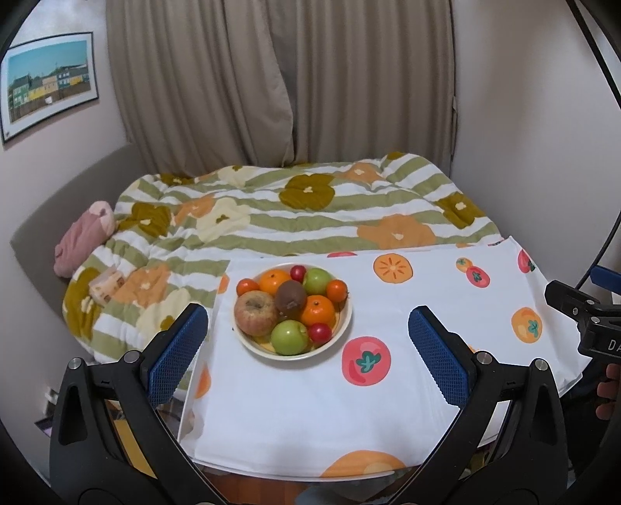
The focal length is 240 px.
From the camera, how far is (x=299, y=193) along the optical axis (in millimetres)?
1075

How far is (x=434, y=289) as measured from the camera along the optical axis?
406 mm

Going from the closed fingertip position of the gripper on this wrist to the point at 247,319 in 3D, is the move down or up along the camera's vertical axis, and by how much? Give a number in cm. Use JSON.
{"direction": "down", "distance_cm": 8.3}

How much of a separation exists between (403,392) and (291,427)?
0.16 metres

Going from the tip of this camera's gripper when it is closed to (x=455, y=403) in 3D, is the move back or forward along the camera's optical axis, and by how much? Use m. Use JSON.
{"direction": "back", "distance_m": 0.071}

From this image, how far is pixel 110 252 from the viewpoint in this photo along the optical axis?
73.5cm

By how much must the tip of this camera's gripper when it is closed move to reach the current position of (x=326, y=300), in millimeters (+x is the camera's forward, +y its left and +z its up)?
(233, -28, -62)

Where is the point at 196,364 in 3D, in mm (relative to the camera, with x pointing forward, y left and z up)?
(295, 169, -191)

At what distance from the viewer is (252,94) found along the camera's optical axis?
107.5cm

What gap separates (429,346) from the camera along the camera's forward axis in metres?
0.09

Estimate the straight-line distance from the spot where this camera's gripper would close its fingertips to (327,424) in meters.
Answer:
0.24

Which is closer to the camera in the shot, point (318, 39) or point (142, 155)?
point (318, 39)

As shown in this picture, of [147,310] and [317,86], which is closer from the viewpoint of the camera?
[147,310]

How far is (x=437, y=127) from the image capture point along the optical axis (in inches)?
49.18

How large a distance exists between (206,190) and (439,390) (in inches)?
53.31

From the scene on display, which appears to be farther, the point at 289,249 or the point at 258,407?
the point at 289,249

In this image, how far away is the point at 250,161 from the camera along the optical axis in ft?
4.53

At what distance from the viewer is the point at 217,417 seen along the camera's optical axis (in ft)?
0.83

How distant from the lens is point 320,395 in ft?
0.93

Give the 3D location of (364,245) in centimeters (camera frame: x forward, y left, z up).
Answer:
(78.4, -18.7, -2.5)

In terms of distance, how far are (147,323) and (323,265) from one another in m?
0.58

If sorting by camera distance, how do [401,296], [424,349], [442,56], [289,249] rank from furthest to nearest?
[442,56] → [289,249] → [401,296] → [424,349]

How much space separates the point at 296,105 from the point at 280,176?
1.383 ft

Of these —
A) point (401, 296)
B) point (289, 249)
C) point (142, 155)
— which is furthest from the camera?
point (142, 155)

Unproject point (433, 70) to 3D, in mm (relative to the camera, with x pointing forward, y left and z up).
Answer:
(1023, -753, 1009)

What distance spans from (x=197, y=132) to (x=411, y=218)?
4.283ft

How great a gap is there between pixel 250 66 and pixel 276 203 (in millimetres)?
753
